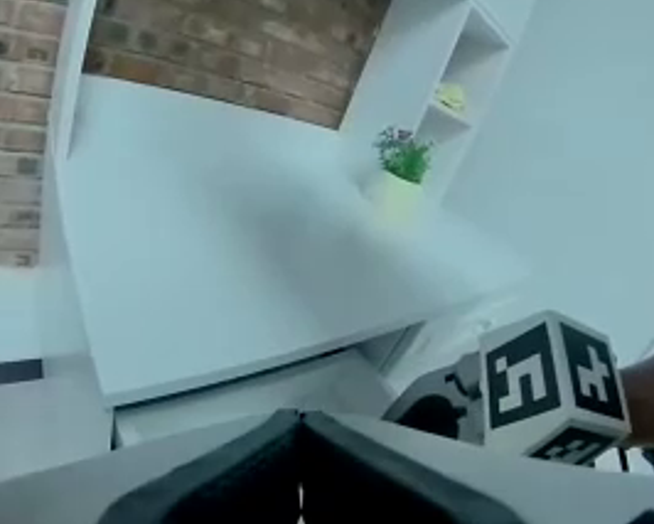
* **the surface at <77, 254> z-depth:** 11.4 in
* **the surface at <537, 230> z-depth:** 45.2 in
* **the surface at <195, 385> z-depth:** 10.1 in
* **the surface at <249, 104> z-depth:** 33.7 in
